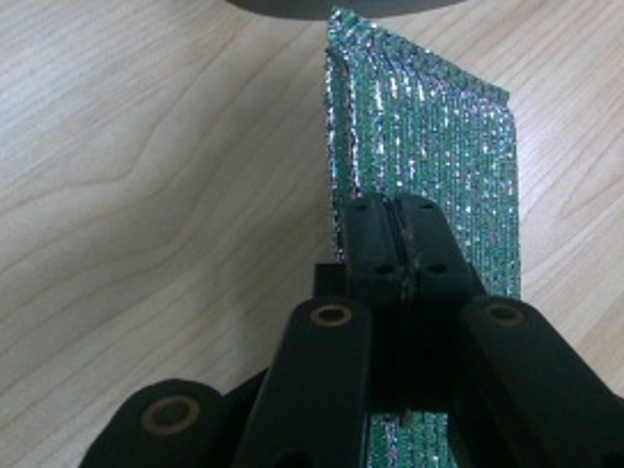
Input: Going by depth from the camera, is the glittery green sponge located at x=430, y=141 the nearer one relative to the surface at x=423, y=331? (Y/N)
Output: N.
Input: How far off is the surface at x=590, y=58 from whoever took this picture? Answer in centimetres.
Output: Roughly 20.3 centimetres.
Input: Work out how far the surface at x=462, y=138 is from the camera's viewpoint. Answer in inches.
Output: Roughly 6.4 inches.
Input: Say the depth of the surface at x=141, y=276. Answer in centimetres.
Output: Roughly 16.3 centimetres.
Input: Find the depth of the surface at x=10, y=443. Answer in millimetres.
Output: Roughly 155 millimetres.
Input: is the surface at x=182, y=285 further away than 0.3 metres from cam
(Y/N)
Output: N.
